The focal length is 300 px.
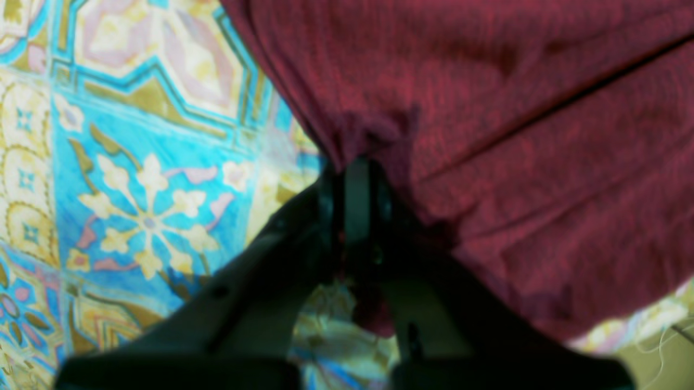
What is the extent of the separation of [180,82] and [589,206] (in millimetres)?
154

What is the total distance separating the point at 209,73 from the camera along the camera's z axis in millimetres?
107

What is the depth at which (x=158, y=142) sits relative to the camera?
11.8 centimetres

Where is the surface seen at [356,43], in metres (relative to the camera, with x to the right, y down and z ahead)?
(0.001, -0.050, 0.095)

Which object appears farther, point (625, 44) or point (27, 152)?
point (27, 152)

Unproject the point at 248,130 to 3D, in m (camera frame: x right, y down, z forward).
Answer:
(-0.040, -0.026, 0.113)

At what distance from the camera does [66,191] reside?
12.9 cm

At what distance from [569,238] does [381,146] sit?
0.250 feet

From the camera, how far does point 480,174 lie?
103mm

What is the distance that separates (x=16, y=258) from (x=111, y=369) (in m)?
0.17

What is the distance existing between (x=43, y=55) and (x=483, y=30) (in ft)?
0.52

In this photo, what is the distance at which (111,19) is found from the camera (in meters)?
0.10

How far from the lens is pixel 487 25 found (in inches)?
3.50

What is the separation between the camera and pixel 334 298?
13.4 cm

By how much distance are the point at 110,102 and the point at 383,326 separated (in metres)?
0.15

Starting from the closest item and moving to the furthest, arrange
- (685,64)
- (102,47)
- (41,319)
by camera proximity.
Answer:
(685,64), (102,47), (41,319)

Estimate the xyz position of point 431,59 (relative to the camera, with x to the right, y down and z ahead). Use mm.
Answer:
(25, -45, 94)

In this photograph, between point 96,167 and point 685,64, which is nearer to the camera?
point 685,64

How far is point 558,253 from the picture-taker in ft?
0.36

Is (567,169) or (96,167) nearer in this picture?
(567,169)

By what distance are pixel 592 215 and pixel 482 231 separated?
0.126ft

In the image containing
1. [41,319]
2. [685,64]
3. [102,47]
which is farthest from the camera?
[41,319]

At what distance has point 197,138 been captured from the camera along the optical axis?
0.380 feet
